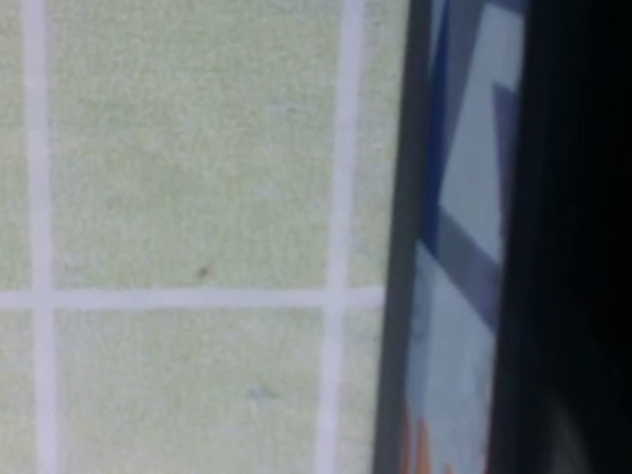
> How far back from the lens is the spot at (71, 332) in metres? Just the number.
0.146
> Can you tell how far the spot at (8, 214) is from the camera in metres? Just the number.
0.140
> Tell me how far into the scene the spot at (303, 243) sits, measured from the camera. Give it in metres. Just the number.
0.147
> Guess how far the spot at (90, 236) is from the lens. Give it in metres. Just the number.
0.142
